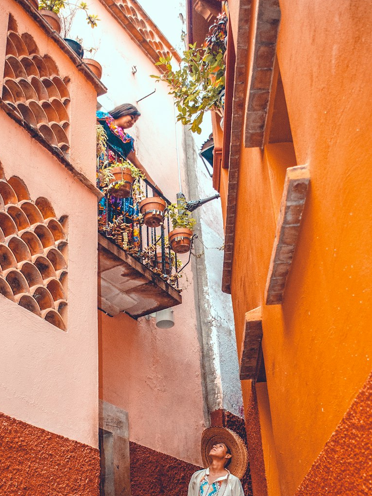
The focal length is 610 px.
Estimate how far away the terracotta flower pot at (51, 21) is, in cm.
614.5
